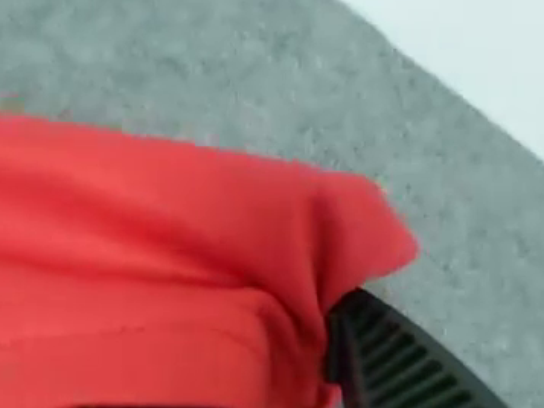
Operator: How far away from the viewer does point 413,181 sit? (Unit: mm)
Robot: 359 mm.
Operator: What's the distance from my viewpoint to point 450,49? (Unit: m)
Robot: 0.372 m.
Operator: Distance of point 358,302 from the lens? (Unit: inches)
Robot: 4.9 in.
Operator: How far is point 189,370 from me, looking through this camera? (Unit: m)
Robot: 0.105 m.
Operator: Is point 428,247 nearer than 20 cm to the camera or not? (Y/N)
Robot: N.
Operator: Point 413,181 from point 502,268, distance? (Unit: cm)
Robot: 7.2 cm.
